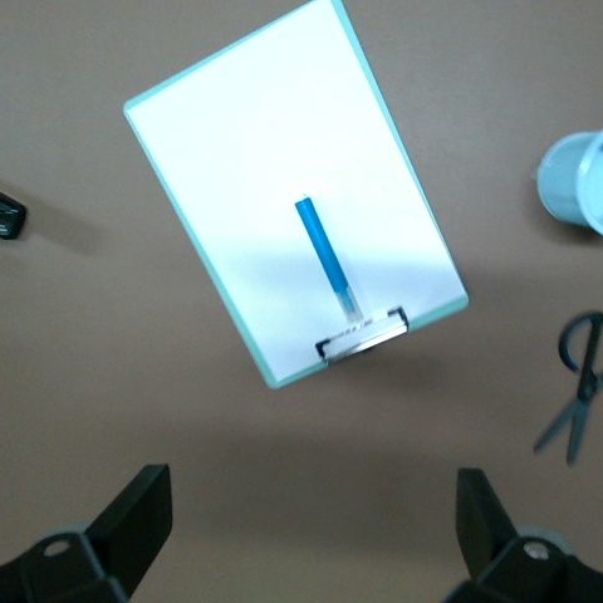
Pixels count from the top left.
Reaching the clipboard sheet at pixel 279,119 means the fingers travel 2.1 in to the left, 7.7 in up and 12.2 in forward.
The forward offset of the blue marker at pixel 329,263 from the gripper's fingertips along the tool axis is 12.0 in.
